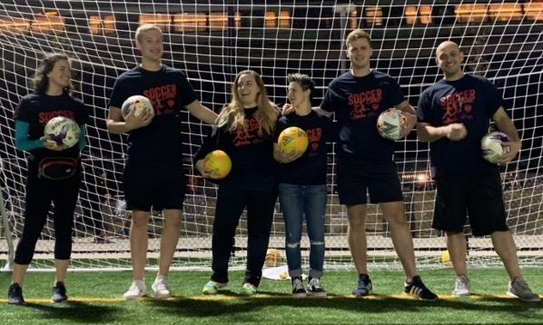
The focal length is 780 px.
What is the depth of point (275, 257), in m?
7.363
